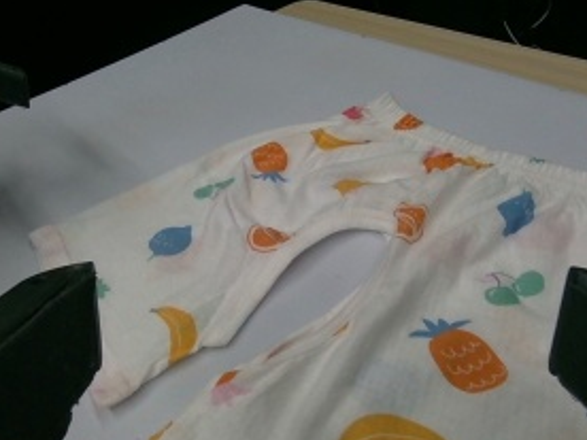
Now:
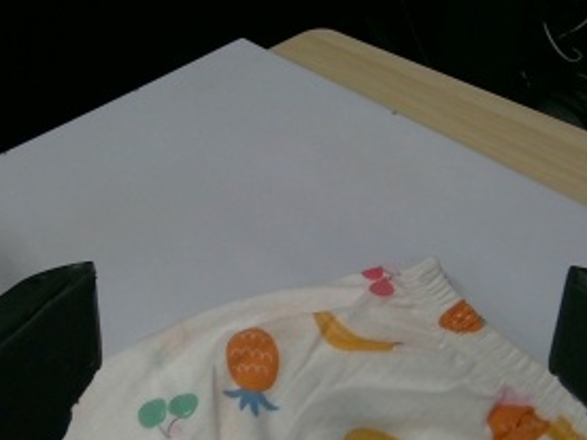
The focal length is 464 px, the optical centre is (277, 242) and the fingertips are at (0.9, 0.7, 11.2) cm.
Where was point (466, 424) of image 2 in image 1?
[410, 166]
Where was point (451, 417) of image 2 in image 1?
[401, 165]
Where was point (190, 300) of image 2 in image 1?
[223, 140]
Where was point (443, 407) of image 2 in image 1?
[395, 161]
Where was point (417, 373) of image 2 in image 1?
[379, 151]
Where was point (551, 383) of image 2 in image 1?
[464, 143]
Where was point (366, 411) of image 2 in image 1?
[346, 171]
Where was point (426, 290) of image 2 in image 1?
[384, 111]
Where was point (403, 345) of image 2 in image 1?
[370, 141]
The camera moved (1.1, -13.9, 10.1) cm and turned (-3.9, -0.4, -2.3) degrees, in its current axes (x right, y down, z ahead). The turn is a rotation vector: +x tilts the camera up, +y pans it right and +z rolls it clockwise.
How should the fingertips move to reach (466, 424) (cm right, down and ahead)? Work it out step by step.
Match in image 1: (410, 166)
Lens distortion: small
Corrected for the turn = (410, 166) rotated by (3.9, 0.4, 2.3) degrees = (419, 139)
Disparity in y = 139 - 424 = -285 px
Pixels from centre = 139 - 242 = -103 px
Depth = (focal length × move down - pixels from centre × move ahead) / disparity = (464 × (-13.9) - (-103) × 10.1) / (-285) = (-6449.6 - (-1040.3)) / (-285) = -5409.3 / (-285) = 19.0 cm
Right of the camera = (x - centre x) × depth / focal length = (466 - 277) × 19.0 / 464 = 7.7 cm
Down from the camera = (y - centre y) × depth / focal length = (424 - 242) × 19.0 / 464 = 7.5 cm
Offset = (right, down, depth) - fingertips = (7.7, 7.5, 19.0) - (0.9, 0.7, 11.2) = (6.8, 6.8, 7.8) cm
Would the fingertips close on that exact spot? no
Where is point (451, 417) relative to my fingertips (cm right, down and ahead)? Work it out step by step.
Match in image 1: (401, 165)
Lens distortion: small
Corrected for the turn = (401, 165) rotated by (3.9, 0.4, 2.3) degrees = (410, 137)
Disparity in y = 137 - 417 = -280 px
Pixels from centre = 137 - 242 = -105 px
Depth = (focal length × move down - pixels from centre × move ahead) / disparity = (464 × (-13.9) - (-105) × 10.1) / (-280) = (-6449.6 - (-1060.5)) / (-280) = -5389.1 / (-280) = 19.2 cm
Right of the camera = (x - centre x) × depth / focal length = (451 - 277) × 19.2 / 464 = 7.2 cm
Down from the camera = (y - centre y) × depth / focal length = (417 - 242) × 19.2 / 464 = 7.2 cm
Offset = (right, down, depth) - fingertips = (7.2, 7.2, 19.2) - (0.9, 0.7, 11.2) = (6.3, 6.5, 8.0) cm
Would the fingertips close on that exact spot? no
